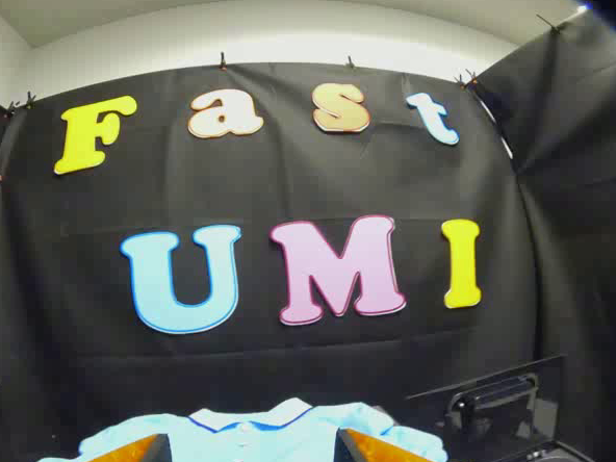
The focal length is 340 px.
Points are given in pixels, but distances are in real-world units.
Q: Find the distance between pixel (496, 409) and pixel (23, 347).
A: Approx. 120.5 cm
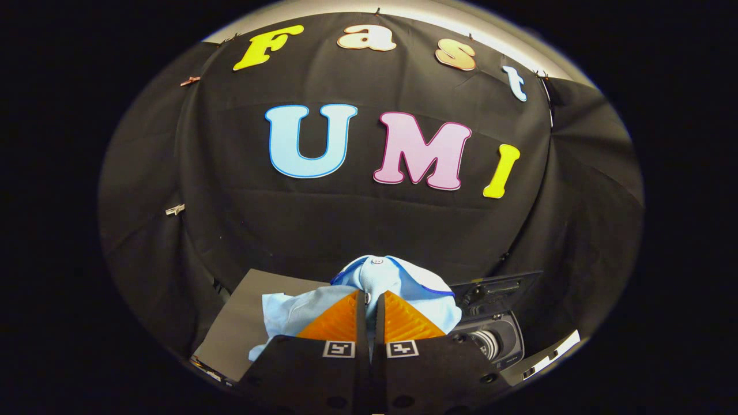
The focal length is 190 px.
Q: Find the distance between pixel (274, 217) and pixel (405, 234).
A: Approx. 58.2 cm
